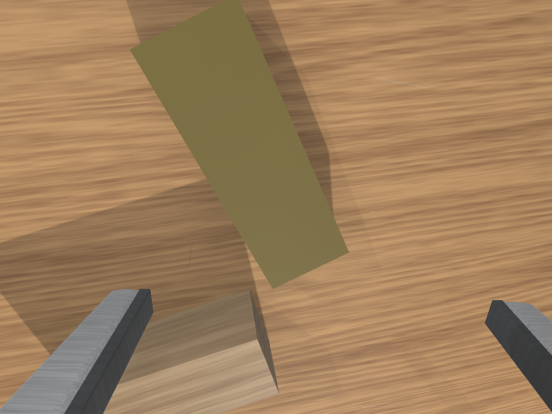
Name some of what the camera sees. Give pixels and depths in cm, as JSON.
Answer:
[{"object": "block", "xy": [243, 139], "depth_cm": 14.4}]

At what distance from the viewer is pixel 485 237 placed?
0.216 m

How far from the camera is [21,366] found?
0.659 feet

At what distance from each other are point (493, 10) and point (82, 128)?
0.191m

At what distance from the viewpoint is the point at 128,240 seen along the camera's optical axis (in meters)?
0.180

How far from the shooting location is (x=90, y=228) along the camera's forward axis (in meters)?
0.174

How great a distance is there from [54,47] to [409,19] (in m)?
0.148

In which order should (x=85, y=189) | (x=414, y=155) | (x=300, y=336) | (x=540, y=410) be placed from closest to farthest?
(x=85, y=189) < (x=414, y=155) < (x=300, y=336) < (x=540, y=410)

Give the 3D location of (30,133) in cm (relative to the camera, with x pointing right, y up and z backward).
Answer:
(-10.5, 3.1, -15.2)

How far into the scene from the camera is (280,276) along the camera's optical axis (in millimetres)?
175

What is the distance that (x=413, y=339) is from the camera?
24.4 centimetres

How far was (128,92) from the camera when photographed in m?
0.152

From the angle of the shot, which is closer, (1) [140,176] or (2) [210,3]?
(2) [210,3]

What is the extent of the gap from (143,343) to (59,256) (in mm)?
62

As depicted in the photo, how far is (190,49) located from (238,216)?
0.225ft

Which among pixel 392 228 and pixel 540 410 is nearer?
pixel 392 228

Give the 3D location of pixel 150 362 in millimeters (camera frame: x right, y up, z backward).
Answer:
(-61, -76, -175)

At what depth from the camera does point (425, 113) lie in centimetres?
17.7
